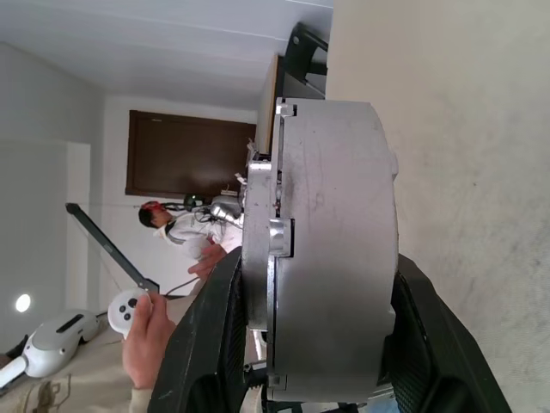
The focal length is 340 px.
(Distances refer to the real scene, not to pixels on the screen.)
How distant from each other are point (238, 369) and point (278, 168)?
4.5cm

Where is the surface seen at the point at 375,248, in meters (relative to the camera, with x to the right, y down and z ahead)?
(0.022, 0.010, 0.071)

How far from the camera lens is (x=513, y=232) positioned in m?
0.191

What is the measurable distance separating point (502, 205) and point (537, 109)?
5.5 centimetres

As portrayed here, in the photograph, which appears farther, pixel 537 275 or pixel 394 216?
pixel 537 275

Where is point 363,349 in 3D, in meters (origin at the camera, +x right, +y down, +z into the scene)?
(0.019, 0.031, 0.071)

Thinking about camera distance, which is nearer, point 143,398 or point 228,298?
point 228,298

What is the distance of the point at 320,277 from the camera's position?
0.229 ft

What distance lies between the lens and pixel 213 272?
0.082 metres

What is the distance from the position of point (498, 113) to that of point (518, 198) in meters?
0.055

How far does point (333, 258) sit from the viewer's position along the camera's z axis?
7.0 cm

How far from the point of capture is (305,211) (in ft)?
0.241

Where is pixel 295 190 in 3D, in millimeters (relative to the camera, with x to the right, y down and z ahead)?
(5, -3, 76)

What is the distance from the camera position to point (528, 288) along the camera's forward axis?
17.9 cm

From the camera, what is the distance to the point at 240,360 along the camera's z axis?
74 millimetres

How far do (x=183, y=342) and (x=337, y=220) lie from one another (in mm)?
40

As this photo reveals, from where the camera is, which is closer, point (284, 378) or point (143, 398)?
point (284, 378)

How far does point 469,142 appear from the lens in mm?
229

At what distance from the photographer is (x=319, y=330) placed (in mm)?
72

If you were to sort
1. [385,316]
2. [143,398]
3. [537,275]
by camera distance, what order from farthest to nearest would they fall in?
[143,398]
[537,275]
[385,316]

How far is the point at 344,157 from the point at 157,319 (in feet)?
1.520

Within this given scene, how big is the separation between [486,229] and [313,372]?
0.185 metres

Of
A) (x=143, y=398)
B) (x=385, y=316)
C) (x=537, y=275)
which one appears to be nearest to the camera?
(x=385, y=316)
